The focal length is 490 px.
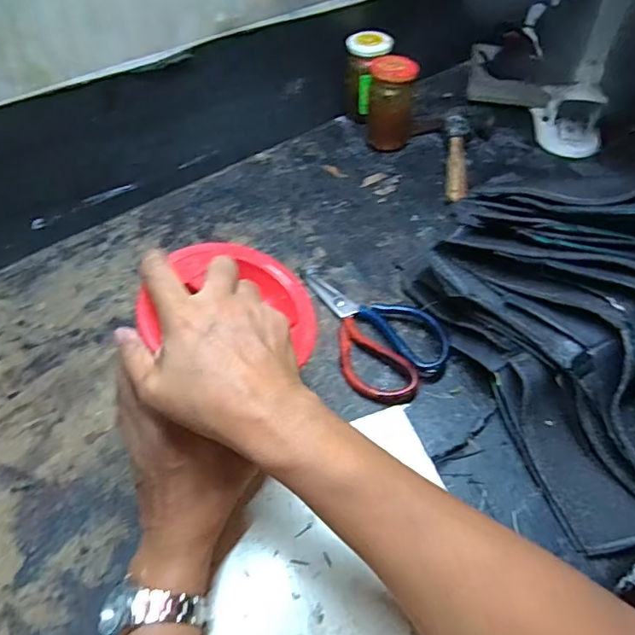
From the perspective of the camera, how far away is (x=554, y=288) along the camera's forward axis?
0.402 metres

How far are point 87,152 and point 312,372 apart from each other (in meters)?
0.398

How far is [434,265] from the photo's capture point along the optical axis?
1.504ft

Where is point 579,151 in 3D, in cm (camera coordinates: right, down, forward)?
(35.8, -22.8, 66.7)

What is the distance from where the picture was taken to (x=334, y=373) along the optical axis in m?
0.478

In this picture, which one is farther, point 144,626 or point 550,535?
point 550,535

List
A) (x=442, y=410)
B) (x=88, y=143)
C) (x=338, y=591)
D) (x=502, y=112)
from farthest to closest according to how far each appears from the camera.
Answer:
(x=502, y=112)
(x=88, y=143)
(x=442, y=410)
(x=338, y=591)

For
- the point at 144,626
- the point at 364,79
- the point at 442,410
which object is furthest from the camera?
the point at 364,79

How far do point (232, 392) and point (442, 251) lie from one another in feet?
0.902

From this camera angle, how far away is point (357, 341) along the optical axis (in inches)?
19.31

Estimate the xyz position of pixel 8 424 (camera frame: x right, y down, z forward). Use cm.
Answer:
(-27.8, 9.6, 45.4)

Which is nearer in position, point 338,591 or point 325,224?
point 338,591

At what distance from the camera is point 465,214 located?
462 millimetres

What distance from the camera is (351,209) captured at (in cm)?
62.6

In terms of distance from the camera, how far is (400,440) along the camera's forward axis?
1.360ft

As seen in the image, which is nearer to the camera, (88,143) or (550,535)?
(550,535)

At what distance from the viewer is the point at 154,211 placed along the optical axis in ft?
2.083

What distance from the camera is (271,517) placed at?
1.216 ft

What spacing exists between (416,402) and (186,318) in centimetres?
25.1

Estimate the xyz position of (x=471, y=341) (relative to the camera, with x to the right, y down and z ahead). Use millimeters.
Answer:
(145, 22, 461)

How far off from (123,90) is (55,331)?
0.284 metres

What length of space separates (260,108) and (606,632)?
0.685m

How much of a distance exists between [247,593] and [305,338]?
0.179 metres
